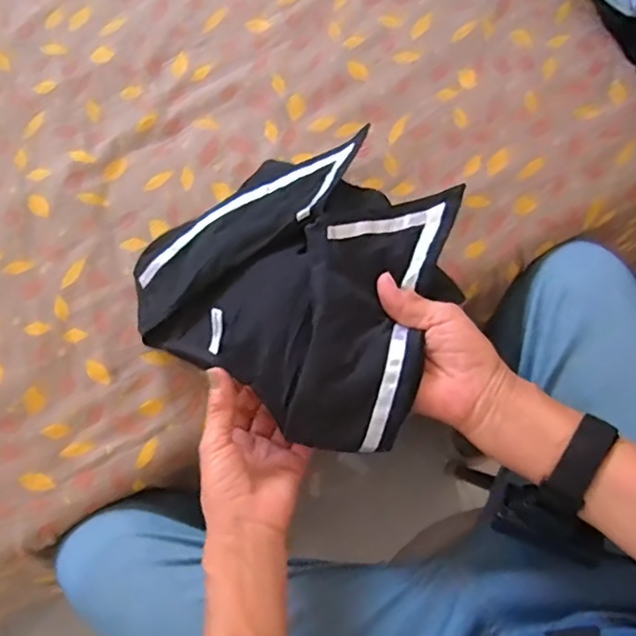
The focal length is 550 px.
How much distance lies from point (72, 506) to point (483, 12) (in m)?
0.638

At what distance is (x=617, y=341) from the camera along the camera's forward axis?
48.8cm

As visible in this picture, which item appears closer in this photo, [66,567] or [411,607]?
[411,607]

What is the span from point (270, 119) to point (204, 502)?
1.239ft

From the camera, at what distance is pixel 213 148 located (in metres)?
0.559

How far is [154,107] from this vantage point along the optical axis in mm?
573

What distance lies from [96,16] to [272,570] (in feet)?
1.894

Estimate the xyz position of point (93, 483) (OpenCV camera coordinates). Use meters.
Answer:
(-0.201, 0.148, 0.483)

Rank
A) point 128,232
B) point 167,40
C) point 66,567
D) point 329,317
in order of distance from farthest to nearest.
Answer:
1. point 167,40
2. point 128,232
3. point 66,567
4. point 329,317

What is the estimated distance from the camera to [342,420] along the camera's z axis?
0.389 meters

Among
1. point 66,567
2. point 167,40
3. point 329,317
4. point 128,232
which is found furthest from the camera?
point 167,40

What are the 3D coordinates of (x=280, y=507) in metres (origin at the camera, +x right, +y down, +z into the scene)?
(-0.027, 0.137, 0.392)

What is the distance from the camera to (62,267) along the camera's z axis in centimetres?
52.5

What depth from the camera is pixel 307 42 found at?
588 millimetres

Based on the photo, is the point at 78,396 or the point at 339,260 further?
the point at 78,396

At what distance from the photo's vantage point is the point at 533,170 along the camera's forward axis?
1.822 ft

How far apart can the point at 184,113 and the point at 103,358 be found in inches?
10.30

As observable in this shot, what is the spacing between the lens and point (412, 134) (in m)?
0.565

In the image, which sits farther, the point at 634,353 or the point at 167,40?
the point at 167,40

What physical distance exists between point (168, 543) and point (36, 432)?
157 mm

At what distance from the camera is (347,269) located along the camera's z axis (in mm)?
421

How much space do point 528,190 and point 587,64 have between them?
5.81 inches

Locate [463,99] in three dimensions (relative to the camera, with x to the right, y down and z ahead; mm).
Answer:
(147, -220, 575)
